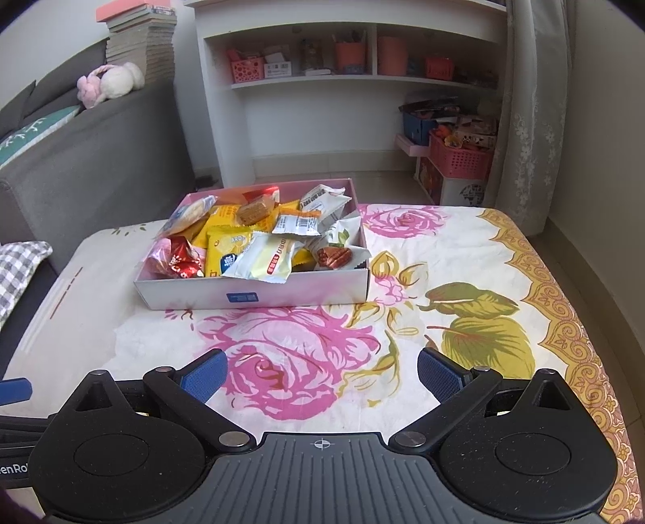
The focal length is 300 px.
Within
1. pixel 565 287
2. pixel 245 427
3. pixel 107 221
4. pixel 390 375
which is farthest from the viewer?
pixel 565 287

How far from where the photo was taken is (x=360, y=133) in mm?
1135

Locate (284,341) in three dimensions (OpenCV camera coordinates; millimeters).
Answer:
(-36, 58, 273)

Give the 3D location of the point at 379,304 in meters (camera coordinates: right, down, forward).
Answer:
(0.057, 0.026, 0.302)

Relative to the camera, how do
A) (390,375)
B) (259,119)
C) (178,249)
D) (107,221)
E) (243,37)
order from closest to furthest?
(390,375) → (178,249) → (107,221) → (243,37) → (259,119)

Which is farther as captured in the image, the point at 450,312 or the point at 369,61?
the point at 369,61

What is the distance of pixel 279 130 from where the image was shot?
1.106 metres

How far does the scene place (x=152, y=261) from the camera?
0.985ft

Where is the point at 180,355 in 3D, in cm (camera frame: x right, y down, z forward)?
(-14.0, 7.6, 26.6)

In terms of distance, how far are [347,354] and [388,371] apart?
0.039 metres

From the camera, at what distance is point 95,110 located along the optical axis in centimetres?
49.9

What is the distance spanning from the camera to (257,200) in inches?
13.60

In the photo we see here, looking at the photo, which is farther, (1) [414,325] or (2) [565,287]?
(2) [565,287]

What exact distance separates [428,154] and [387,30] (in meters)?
0.505

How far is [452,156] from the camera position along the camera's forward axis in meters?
0.799

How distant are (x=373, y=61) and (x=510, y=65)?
1.447 ft

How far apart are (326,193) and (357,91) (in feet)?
3.005

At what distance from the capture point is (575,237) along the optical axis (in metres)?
0.672

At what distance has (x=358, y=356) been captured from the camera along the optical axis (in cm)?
25.9

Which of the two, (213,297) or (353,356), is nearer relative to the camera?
(353,356)

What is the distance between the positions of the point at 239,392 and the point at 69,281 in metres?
0.359

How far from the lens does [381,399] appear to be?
22.7 cm

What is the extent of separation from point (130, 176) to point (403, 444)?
0.901 metres
